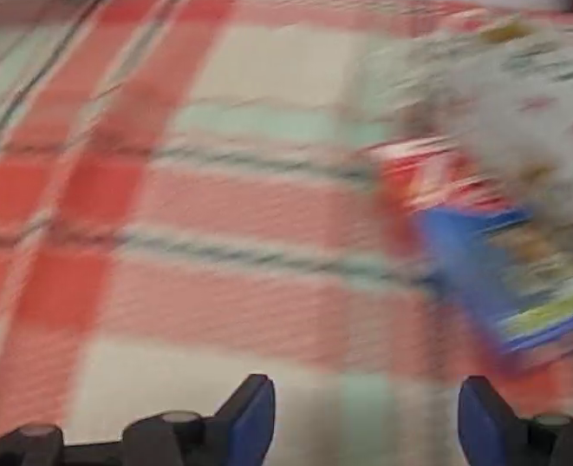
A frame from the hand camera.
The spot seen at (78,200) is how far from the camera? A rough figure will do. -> 24 cm
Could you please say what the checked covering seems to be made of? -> Woven fabric
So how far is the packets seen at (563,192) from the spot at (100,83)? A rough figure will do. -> 22 cm
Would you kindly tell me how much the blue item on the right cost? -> I'm sorry, but I can't tell its price from the photo.
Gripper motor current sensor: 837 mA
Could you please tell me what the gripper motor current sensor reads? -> 837 mA
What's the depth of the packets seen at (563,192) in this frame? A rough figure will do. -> 19 cm
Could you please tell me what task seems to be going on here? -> The gripper seems to be moving over the surface, perhaps to pick up one of the items on it.
